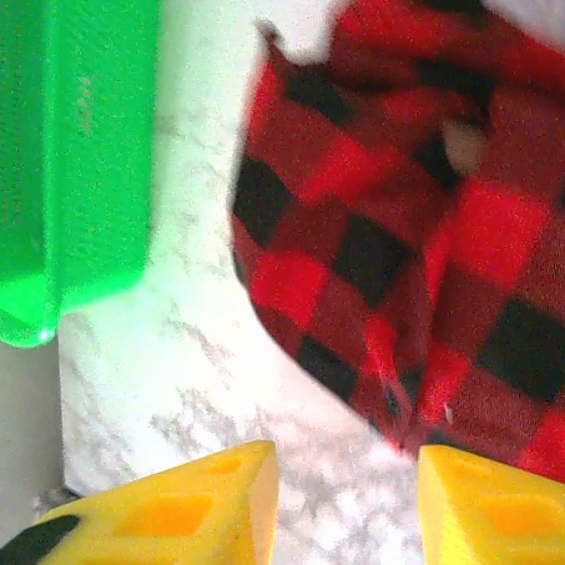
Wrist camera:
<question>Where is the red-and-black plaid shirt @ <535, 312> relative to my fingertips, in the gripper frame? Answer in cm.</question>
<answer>Right by 8.0 cm, down by 2.9 cm, forward by 11.6 cm.</answer>
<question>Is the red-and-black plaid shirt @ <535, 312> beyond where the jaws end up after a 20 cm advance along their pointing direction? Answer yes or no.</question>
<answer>No.</answer>
